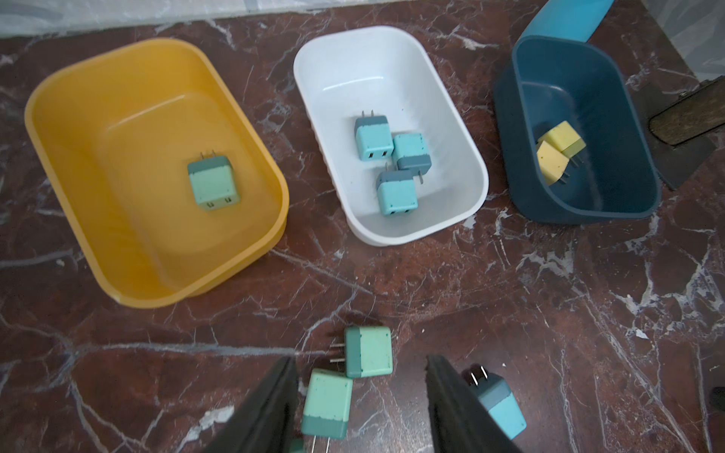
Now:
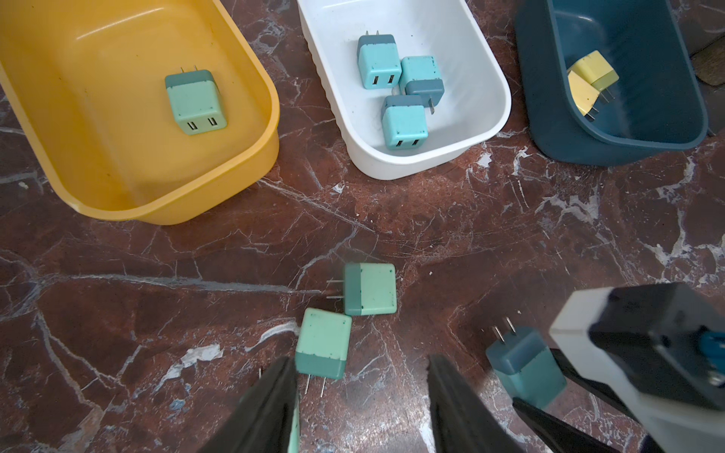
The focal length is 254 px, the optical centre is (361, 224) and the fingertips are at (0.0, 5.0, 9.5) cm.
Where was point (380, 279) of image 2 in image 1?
[377, 344]
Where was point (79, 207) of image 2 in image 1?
[120, 298]
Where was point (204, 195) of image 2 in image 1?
[225, 275]
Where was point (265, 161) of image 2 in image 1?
[276, 238]
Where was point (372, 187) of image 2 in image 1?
[370, 252]
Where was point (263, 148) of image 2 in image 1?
[276, 234]
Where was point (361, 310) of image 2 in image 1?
[361, 373]
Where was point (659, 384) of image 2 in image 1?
out of view
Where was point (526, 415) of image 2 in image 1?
out of view
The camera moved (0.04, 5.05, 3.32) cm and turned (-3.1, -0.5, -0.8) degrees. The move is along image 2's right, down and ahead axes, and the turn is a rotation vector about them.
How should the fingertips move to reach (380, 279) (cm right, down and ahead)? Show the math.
In image 1: (377, 344)
Lens distortion: small, but non-square pixels can throw off triangulation
Estimated depth: about 22.1 cm
Right of the camera: about 1.7 cm
Down from the camera: about 4.5 cm
Offset = (right, down, depth) - fingertips = (1.7, 4.5, 22.1) - (0.0, 5.0, 9.5) = (1.7, -0.5, 12.6) cm
Is that point where the fingertips would close? no
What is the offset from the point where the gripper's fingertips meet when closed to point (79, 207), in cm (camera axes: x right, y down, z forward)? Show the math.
In image 1: (120, 298)
Lens distortion: small, but non-square pixels can throw off triangulation
Estimated depth: about 16.6 cm
Right of the camera = (x - centre x) * depth / focal length = (79 - 361) * 16.6 / 254 = -18.4 cm
Down from the camera = (y - centre y) * depth / focal length = (207 - 224) * 16.6 / 254 = -1.1 cm
Offset = (right, down, depth) - fingertips = (-18.4, -1.1, 16.6) - (0.0, 5.0, 9.5) = (-18.4, -6.1, 7.1) cm
Is that point where the fingertips would close? no
